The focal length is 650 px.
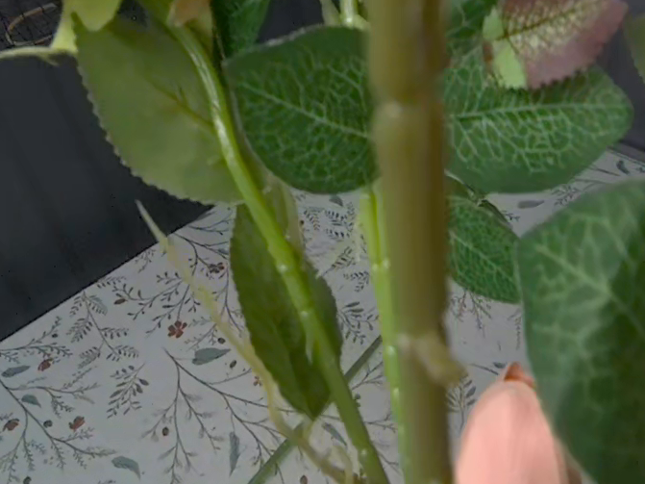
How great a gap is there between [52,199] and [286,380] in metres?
0.636

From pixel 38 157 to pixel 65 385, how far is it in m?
0.219

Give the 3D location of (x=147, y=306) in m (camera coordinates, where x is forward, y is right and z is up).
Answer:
(0.681, -0.161, -0.054)

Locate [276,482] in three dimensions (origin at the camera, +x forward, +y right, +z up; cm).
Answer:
(51.5, -2.8, -16.3)

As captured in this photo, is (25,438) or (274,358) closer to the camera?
(274,358)

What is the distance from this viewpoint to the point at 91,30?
0.135 meters

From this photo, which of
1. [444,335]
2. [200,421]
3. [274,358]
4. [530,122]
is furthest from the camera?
[200,421]

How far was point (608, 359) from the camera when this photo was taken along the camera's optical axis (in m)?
0.072

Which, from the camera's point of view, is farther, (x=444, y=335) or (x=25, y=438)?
(x=25, y=438)

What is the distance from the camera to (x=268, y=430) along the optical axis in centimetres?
54.9

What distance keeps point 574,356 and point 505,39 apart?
67 mm

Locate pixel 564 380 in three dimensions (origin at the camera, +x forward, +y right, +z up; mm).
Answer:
(73, 28, -15)

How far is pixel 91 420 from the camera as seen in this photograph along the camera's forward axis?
1.959 ft

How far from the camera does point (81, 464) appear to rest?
569 mm

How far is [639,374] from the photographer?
7.5 centimetres

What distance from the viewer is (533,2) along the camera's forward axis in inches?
4.37

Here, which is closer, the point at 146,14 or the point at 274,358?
the point at 146,14

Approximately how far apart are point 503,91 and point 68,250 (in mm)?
712

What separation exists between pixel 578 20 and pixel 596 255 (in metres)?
0.053

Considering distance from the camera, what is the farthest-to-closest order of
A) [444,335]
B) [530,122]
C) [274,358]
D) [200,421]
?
[200,421]
[274,358]
[530,122]
[444,335]

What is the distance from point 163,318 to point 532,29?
589 millimetres

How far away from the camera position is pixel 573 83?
4.51 inches

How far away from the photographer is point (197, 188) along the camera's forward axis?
0.495ft
